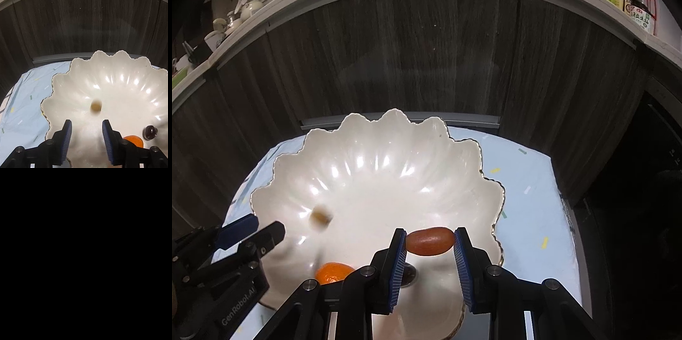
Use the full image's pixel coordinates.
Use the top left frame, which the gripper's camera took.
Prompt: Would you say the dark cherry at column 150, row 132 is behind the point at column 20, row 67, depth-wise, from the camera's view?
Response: No

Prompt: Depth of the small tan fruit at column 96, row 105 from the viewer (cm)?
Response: ~22.1 cm

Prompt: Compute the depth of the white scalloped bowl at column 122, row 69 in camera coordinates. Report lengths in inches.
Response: ~9.9 in

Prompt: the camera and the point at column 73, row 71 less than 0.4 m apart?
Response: Yes

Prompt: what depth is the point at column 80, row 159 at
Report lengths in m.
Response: ~0.125 m

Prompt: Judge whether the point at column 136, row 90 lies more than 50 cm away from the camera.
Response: No

